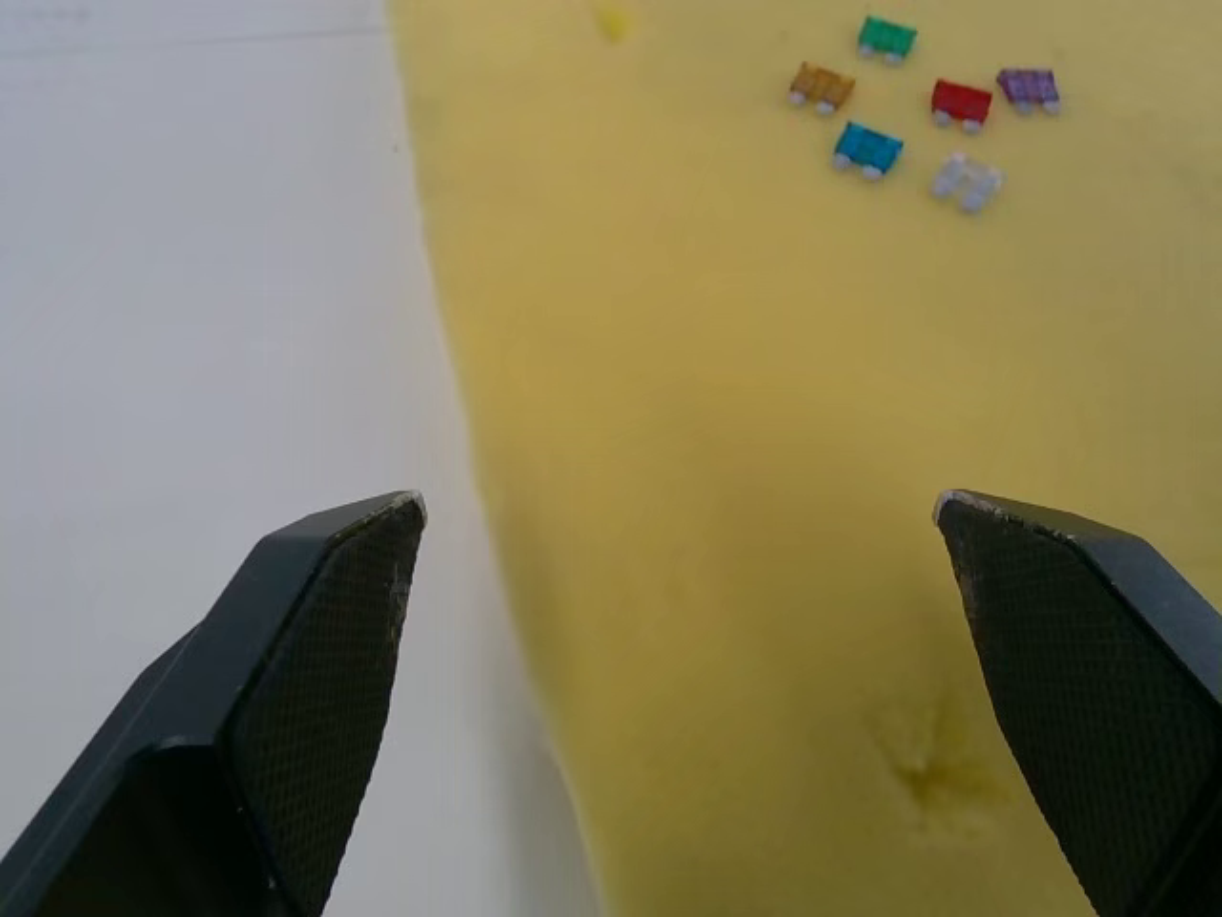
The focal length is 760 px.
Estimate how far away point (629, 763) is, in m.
0.10
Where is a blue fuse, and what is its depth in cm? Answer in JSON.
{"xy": [863, 148], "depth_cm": 20.5}
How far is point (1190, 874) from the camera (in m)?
0.06
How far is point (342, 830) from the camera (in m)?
0.07
